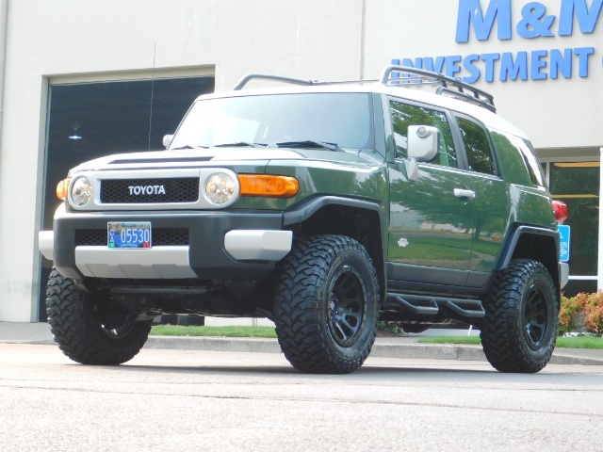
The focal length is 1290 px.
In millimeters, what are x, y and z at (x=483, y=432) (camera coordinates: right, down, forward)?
(683, 774, 4840)

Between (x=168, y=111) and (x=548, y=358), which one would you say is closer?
(x=548, y=358)

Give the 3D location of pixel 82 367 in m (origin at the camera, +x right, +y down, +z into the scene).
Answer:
(-1.44, 0.93, 8.48)

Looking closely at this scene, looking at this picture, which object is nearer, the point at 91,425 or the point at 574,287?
the point at 91,425

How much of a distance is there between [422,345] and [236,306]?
6.61 metres

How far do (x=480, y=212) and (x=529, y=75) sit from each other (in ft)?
35.5

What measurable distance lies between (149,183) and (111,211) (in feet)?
1.05

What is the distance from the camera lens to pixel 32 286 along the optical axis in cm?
2391

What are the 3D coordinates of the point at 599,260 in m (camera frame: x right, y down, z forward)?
(4.56, 0.53, 19.77)

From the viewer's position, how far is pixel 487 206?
9.88 metres

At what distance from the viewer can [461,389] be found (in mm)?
7156

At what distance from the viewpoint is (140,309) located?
8.60m

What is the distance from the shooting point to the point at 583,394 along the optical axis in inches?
284

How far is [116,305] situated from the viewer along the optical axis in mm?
8836

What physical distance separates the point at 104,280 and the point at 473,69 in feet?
42.9

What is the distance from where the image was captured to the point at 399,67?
9.47 meters

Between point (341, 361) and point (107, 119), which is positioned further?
point (107, 119)

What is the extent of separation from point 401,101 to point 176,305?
7.66 feet

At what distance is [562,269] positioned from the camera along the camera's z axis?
35.6 ft

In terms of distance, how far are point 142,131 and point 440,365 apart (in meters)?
11.9

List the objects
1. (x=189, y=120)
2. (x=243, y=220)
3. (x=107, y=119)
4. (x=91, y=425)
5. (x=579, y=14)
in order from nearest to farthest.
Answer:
1. (x=91, y=425)
2. (x=243, y=220)
3. (x=189, y=120)
4. (x=579, y=14)
5. (x=107, y=119)

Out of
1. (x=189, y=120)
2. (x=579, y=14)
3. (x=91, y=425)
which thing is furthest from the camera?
(x=579, y=14)

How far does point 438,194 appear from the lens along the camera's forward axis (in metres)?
9.23
